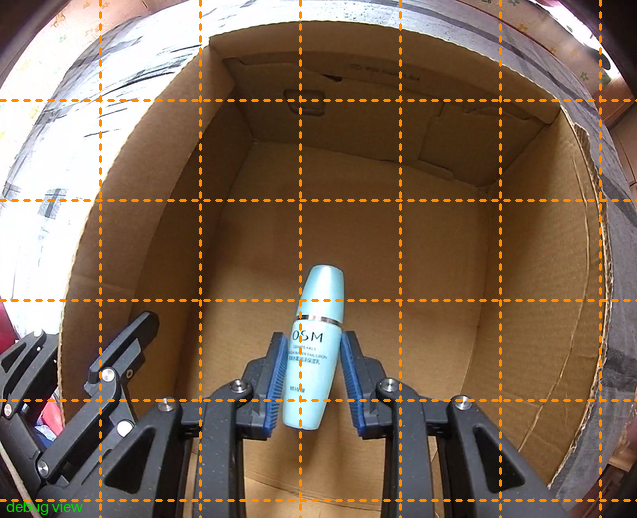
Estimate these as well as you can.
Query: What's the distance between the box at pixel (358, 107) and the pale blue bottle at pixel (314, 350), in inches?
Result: Around 5.9 inches
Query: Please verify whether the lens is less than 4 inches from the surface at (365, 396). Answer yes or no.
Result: Yes
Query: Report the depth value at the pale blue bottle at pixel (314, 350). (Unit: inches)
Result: Around 4.4 inches
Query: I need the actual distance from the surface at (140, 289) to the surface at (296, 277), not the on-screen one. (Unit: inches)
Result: Around 3.9 inches
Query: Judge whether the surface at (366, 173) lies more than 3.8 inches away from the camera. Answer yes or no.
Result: Yes
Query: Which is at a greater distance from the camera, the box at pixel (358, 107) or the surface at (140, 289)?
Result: The box at pixel (358, 107)
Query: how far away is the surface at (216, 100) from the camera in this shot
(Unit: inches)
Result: Around 4.5 inches
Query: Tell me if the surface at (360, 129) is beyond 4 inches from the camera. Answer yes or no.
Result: Yes
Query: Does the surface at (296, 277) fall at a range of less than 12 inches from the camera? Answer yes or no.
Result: Yes
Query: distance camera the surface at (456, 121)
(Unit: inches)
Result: Around 4.4 inches
